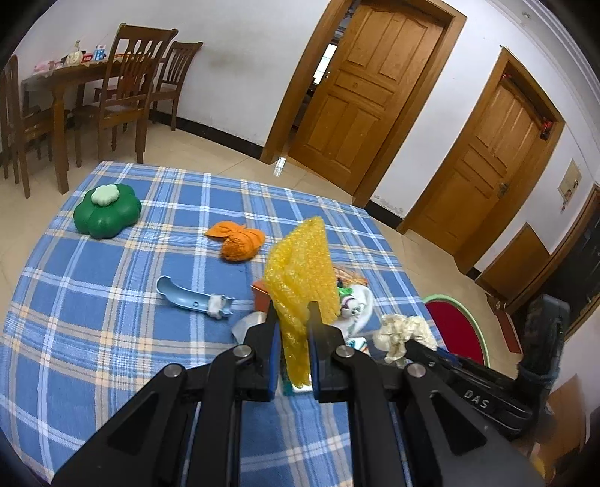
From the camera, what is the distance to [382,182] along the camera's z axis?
1721mm

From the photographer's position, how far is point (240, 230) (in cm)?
26.6

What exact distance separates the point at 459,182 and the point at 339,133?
1.210 m

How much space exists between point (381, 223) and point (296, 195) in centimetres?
163.0

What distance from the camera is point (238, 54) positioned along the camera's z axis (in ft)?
4.442

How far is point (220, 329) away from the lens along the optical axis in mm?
193

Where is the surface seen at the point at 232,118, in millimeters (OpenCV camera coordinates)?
(-562, -1122, 1728)

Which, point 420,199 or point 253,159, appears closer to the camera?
point 420,199

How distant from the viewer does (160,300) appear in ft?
0.610

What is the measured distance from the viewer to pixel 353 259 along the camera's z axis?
1.138 feet

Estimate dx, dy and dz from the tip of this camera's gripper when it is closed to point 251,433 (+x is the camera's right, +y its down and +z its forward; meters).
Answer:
(-0.035, 0.108, 0.002)

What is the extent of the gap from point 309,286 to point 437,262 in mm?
2128

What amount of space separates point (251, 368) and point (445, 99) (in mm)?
1942

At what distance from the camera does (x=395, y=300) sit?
313mm

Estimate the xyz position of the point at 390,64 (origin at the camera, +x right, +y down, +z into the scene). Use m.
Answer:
(0.782, -1.534, 1.348)

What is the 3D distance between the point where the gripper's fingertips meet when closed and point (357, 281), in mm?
166

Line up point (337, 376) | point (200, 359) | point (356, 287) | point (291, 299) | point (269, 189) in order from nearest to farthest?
point (337, 376) → point (291, 299) → point (200, 359) → point (356, 287) → point (269, 189)

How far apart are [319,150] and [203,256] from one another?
6.705ft

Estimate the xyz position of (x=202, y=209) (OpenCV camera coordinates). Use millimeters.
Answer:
(-132, -53, 301)

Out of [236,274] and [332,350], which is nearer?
[332,350]

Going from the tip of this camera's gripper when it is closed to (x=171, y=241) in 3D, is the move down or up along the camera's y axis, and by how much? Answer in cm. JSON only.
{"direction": "up", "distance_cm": 4.3}

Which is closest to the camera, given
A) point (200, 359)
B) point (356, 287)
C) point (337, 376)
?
point (337, 376)

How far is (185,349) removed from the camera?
0.165 metres

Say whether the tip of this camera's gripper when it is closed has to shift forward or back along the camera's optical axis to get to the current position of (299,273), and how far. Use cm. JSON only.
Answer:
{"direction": "back", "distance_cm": 2.0}

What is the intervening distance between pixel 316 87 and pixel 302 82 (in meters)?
0.484

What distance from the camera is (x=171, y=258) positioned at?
225mm
